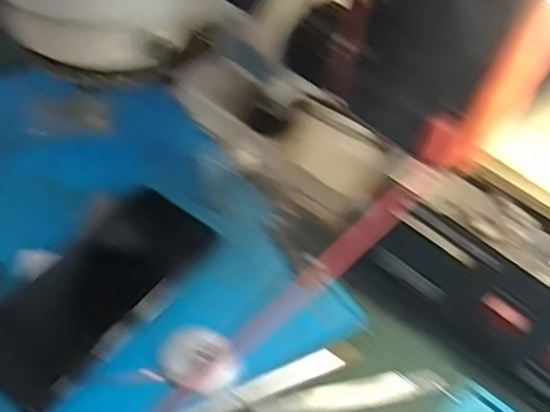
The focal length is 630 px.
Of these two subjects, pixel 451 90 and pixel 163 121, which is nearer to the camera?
pixel 451 90

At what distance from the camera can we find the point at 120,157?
482 mm

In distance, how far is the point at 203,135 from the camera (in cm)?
51.1

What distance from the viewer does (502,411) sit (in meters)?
0.39

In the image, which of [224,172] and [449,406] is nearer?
[449,406]

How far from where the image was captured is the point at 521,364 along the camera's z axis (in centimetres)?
38.5

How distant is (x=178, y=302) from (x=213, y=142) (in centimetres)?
16.0

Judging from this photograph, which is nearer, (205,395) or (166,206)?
(205,395)

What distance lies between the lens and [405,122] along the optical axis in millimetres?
320

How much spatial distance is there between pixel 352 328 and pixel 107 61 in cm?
22.6

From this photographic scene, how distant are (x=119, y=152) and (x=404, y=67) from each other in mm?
255

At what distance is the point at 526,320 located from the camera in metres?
0.38

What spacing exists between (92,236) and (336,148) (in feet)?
0.65

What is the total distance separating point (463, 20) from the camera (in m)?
0.28

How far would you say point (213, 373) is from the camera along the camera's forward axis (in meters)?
0.37

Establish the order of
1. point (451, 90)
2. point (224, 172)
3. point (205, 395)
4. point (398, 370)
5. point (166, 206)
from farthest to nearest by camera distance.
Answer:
point (224, 172), point (166, 206), point (398, 370), point (205, 395), point (451, 90)

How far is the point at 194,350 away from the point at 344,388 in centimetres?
9.3

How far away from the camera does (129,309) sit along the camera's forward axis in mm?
381

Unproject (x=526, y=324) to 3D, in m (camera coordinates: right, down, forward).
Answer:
(0.144, 0.068, 0.376)

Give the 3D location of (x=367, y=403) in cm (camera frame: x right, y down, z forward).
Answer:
(5.4, 11.7, 37.8)

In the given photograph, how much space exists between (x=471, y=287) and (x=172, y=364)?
18.4 cm

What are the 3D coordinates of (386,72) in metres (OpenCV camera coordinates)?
(0.054, -0.066, 0.317)

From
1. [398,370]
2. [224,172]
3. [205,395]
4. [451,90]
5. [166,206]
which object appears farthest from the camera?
[224,172]
